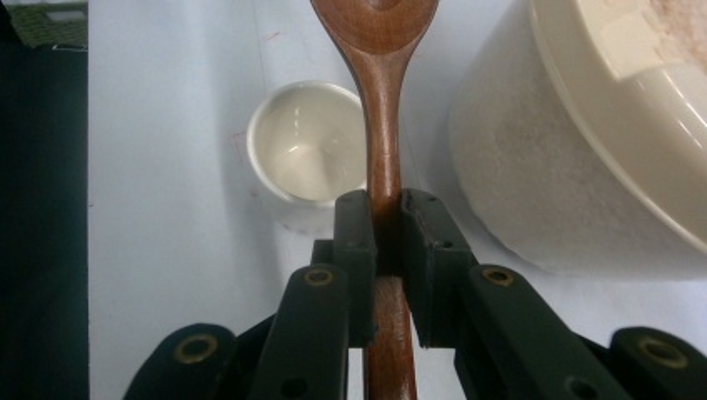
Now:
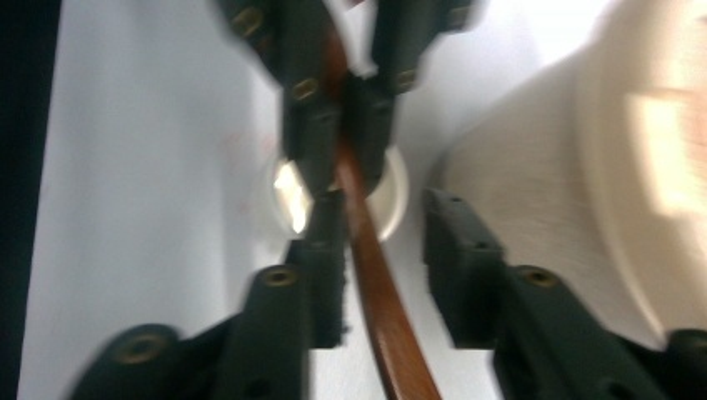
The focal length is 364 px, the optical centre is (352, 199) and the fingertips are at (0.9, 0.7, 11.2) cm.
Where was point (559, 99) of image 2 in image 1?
[521, 26]
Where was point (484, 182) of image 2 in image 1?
[476, 118]
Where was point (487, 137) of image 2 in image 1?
[476, 73]
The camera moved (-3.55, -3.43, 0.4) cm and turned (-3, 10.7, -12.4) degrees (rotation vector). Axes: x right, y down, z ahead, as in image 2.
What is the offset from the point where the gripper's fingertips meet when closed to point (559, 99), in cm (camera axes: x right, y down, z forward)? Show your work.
Match in image 1: (521, 26)
Lens distortion: small
Corrected for the turn = (521, 26) rotated by (3, -10.7, 12.4) degrees = (480, 48)
Parallax in x = 480 - 559 = -79 px
Pixels from centre = 480 - 352 = 128 px
Depth = (focal length * move right - pixels from centre * move ahead) / parallax = (364 * (-3.55) - 128 * 0.4) / (-79) = (-1292.2 - 51.2) / (-79) = -1343.4 / (-79) = 17.0 cm
Right of the camera = (x - centre x) * depth / focal length = (559 - 352) * 17.0 / 364 = 9.7 cm
Down from the camera = (y - centre y) * depth / focal length = (99 - 199) * 17.0 / 364 = -4.7 cm
From the fingertips = (right, down, depth) - fingertips = (9.7, -4.7, 17.0) - (0.9, 0.7, 11.2) = (8.8, -5.4, 5.8) cm
Between the fingers? no
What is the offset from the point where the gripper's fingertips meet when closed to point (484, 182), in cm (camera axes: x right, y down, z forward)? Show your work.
Match in image 1: (476, 118)
Lens distortion: small
Corrected for the turn = (476, 118) rotated by (3, -10.7, 12.4) degrees = (421, 123)
Parallax in x = 421 - 484 = -63 px
Pixels from centre = 421 - 352 = 69 px
Depth = (focal length * move right - pixels from centre * move ahead) / parallax = (364 * (-3.55) - 69 * 0.4) / (-63) = (-1292.2 - 27.6) / (-63) = -1319.8 / (-63) = 20.9 cm
Right of the camera = (x - centre x) * depth / focal length = (484 - 352) * 20.9 / 364 = 7.6 cm
Down from the camera = (y - centre y) * depth / focal length = (182 - 199) * 20.9 / 364 = -1.0 cm
From the fingertips = (right, down, depth) - fingertips = (7.6, -1.0, 20.9) - (0.9, 0.7, 11.2) = (6.7, -1.7, 9.7) cm
Between the fingers? no
